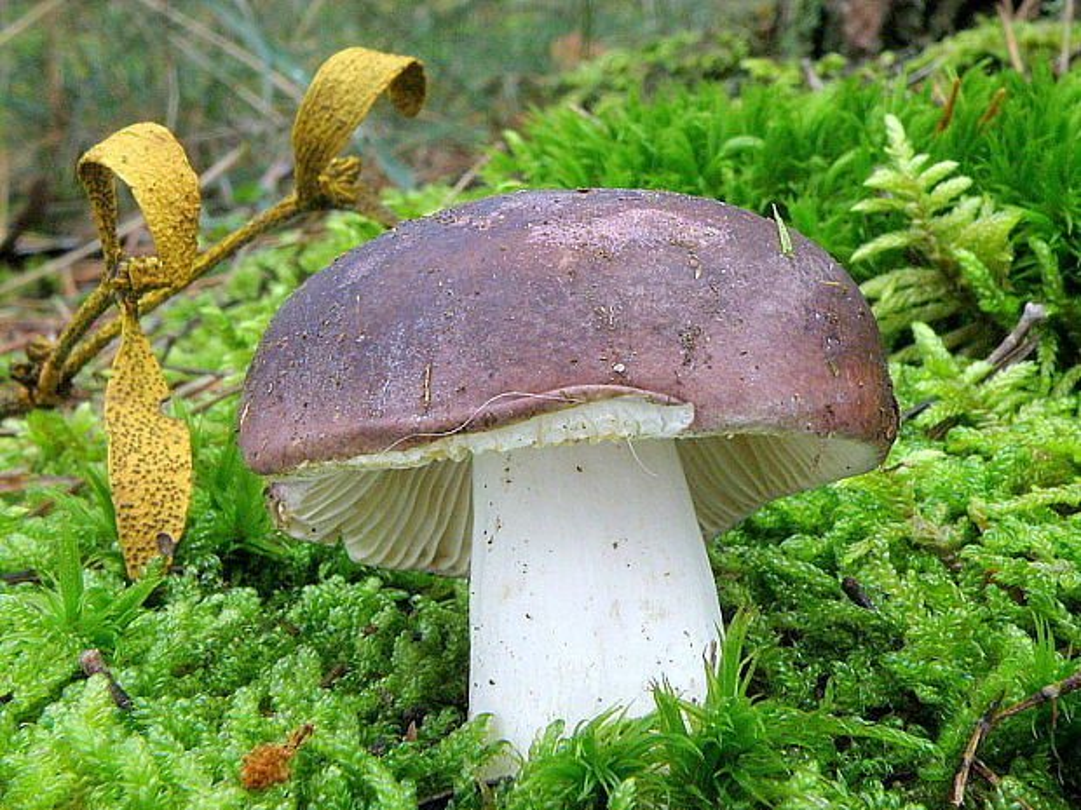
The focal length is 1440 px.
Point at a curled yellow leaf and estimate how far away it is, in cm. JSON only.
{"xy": [143, 452], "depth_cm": 22.7}
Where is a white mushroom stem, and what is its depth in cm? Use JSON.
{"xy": [584, 586], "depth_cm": 19.4}
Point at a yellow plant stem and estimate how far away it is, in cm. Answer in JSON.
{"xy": [166, 293], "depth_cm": 24.3}
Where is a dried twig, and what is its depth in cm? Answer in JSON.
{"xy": [1001, 352], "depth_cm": 26.0}
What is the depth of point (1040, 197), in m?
0.272
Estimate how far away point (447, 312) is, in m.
0.175
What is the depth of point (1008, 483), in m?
0.236
